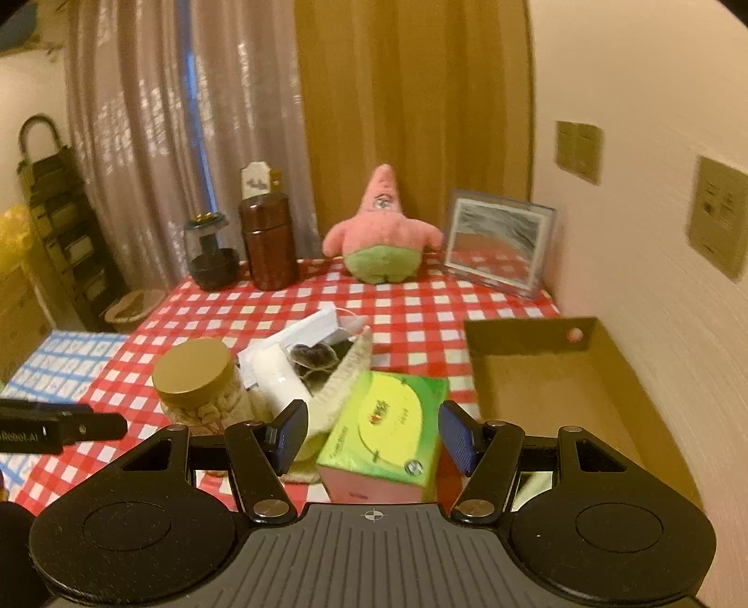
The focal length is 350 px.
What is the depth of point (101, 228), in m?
1.764
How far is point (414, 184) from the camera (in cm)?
73.9
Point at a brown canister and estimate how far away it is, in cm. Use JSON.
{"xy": [266, 216], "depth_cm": 66.5}
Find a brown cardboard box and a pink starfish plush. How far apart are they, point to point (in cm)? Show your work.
Brown cardboard box: pixel (543, 374), depth ≈ 45.1 cm
Pink starfish plush: pixel (380, 243), depth ≈ 65.7 cm
Difference across the image ≈ 31.9 cm
Depth difference = 65.7 - 45.1 = 20.6 cm
Straight-line distance = sqrt(difference across the image^2 + depth difference^2) = sqrt(31.9^2 + 20.6^2) = 38.0 cm
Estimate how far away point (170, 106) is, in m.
1.323
